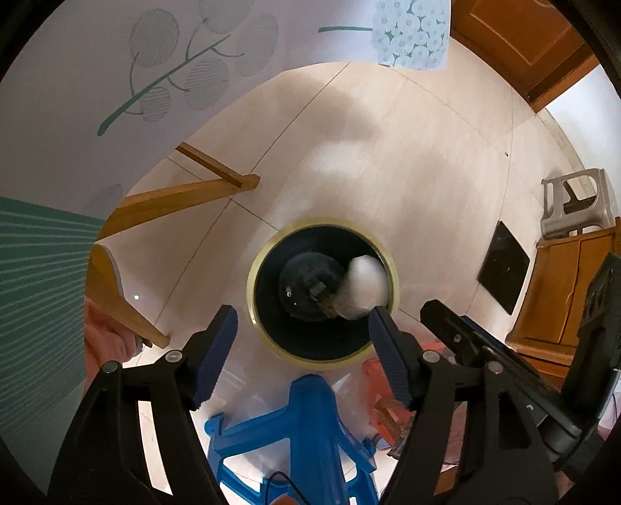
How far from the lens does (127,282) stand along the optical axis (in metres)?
0.691

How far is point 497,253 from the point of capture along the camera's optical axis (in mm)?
779

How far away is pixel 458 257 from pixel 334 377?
24.53 inches

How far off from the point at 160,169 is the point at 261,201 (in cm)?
40.9

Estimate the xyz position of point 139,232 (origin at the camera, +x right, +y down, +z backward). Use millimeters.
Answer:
(-589, -46, -709)

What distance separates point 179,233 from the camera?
2.349ft

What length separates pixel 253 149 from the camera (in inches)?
30.16

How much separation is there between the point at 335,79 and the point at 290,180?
52.2cm

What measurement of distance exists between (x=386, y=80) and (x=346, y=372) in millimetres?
1195

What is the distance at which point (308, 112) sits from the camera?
0.800 meters

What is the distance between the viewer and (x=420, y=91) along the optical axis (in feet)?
2.838

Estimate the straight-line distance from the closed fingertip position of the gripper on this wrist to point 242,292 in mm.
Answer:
622

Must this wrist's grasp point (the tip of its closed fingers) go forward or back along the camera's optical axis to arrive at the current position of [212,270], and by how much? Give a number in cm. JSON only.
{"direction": "forward", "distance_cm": 58.1}

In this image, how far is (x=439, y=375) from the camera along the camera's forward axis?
0.063 meters

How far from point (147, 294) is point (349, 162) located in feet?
2.746

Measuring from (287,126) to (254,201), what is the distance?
30.5cm

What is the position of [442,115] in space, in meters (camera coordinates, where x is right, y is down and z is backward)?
(0.635, -0.601, -0.855)

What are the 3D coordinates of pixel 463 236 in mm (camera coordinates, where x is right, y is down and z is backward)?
(619, -35, -787)

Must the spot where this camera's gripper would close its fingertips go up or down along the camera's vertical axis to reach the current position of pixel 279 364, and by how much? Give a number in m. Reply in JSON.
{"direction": "down", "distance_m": 0.351}

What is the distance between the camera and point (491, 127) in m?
0.879

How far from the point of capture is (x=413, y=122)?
832 millimetres

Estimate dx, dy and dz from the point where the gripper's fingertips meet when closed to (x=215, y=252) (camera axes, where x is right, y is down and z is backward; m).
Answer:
(-0.278, -0.012, -0.587)
